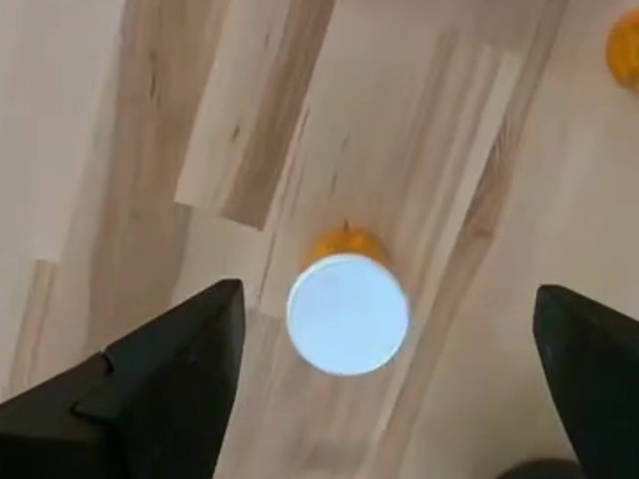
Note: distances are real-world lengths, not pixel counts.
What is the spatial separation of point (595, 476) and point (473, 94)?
0.652ft

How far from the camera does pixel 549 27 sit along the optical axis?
0.809ft

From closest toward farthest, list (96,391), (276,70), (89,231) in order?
(96,391) < (276,70) < (89,231)

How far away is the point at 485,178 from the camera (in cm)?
26.3

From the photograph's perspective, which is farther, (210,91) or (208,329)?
(210,91)

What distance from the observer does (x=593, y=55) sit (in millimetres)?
248

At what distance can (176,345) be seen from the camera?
7.7cm

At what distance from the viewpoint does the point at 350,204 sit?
0.881 feet

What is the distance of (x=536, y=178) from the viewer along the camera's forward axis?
0.859ft

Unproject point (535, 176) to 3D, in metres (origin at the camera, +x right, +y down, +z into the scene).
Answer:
(0.100, -0.029, 0.262)

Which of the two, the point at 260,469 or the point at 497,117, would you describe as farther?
the point at 260,469

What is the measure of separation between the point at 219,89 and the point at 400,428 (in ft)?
0.62

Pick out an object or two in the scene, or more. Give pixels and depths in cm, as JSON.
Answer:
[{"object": "white cap", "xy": [347, 316], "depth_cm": 21.3}]

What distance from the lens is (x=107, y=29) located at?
0.26 m

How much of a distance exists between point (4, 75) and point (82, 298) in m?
0.11

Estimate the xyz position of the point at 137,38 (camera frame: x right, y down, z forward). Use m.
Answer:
(-0.081, -0.090, 0.256)

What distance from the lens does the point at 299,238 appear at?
10.76 inches

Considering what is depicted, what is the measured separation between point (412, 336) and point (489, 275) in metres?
0.05
